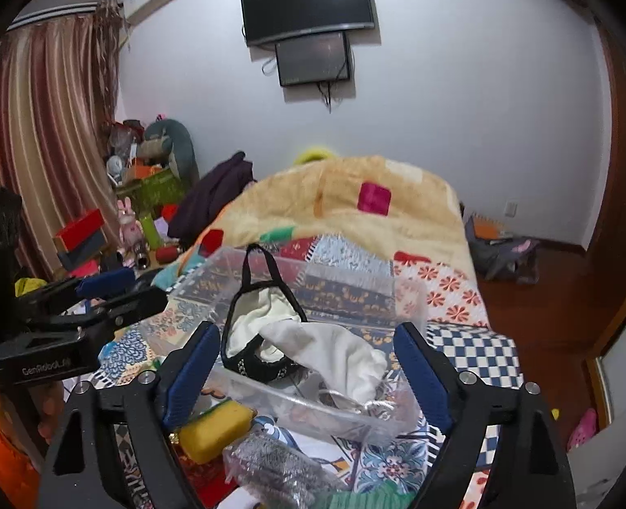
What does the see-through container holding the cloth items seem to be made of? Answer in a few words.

Clear plastic

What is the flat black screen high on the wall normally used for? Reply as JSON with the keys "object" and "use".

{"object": "flat black screen", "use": "watching video or TV programmes"}

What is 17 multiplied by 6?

It's 102

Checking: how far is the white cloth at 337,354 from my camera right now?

17.2 centimeters

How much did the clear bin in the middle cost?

I can't tell what the bin cost from a photo.

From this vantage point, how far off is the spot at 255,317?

29.2 centimeters

